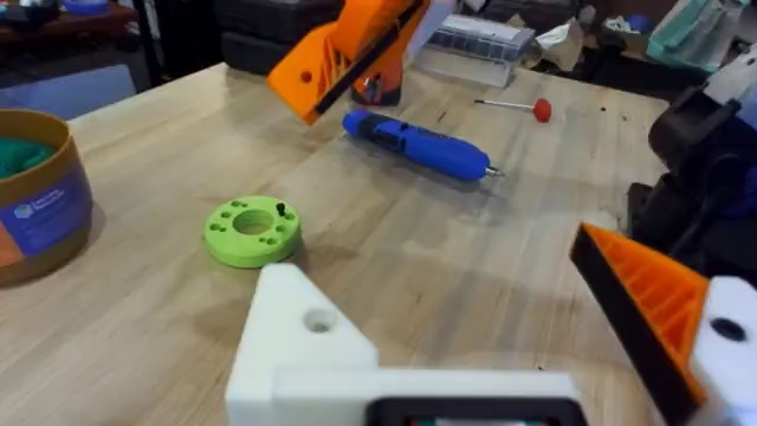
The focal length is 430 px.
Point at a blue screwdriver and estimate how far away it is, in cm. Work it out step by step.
Pixel: (434, 149)
Edges: (345, 118), (502, 174)
Size in pixels = √((502 − 345)² + (174 − 118)²) = 167 px
Real size ≈ 22.1 cm
Depth = focal length × real size ÷ size in pixels = 430 × 22.1 ÷ 167 = 56.9 cm
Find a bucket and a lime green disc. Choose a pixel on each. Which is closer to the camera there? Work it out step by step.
Bucket: pixel (45, 194), depth ≈ 32.9 cm
Lime green disc: pixel (253, 232), depth ≈ 42.4 cm
Compare the depths: 32.9 < 42.4
Closer to the camera: bucket
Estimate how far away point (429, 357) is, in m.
0.331
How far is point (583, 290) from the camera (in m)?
0.404
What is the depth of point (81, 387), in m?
0.289
